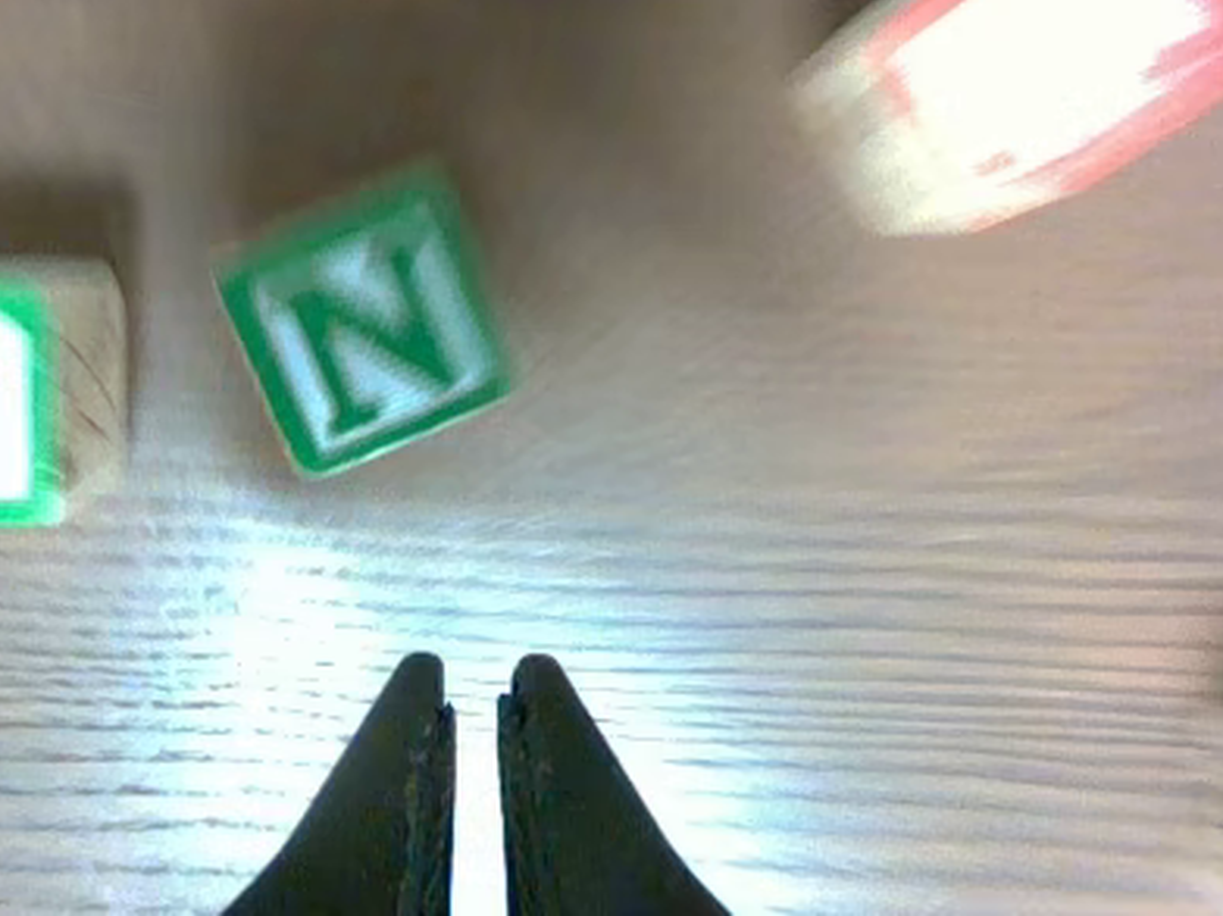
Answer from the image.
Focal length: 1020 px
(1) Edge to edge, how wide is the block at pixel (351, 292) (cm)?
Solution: About 2.9 cm across.
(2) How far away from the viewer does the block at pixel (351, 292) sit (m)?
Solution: Close to 0.121 m.
